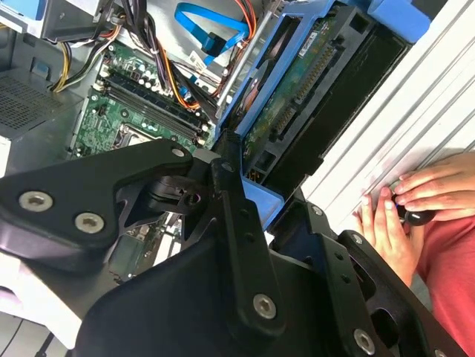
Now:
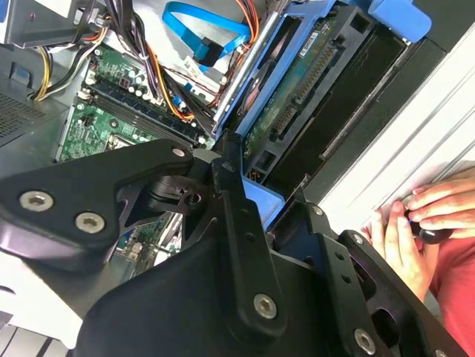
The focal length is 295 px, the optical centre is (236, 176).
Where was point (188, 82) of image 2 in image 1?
[192, 75]
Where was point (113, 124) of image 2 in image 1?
[124, 114]
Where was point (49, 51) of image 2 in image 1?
[71, 46]
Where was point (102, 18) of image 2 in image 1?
[117, 17]
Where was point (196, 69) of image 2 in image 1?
[200, 63]
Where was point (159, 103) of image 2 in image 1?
[166, 94]
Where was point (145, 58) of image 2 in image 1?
[156, 52]
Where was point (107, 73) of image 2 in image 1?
[120, 67]
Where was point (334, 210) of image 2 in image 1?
[326, 198]
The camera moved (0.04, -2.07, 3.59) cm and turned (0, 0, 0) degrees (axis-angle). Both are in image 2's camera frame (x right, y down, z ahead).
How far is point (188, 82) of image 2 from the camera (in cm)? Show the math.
Match in image 1: (192, 75)
Lens distortion: small
Without the rotation = (192, 75) rotated by (0, 0, 0) degrees = (192, 75)
Parallax in y = 75 − 82 = -7 px, too small to triangulate
Estimated depth ≈ 31.0 cm
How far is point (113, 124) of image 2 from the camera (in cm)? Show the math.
Match in image 1: (124, 114)
Lens distortion: small
Without the rotation = (124, 114) rotated by (0, 0, 0) degrees = (124, 114)
Parallax in x = 124 − 113 = 11 px
Pixels from centre = 124 − 236 = -112 px
Depth = (focal length × move right − pixels from centre × move ahead) ÷ parallax = (295 × 0.04 − (-112) × 3.59) ÷ 11 = (11.8 − (-402.08)) ÷ 11 = 413.88 ÷ 11 = 37.6 cm
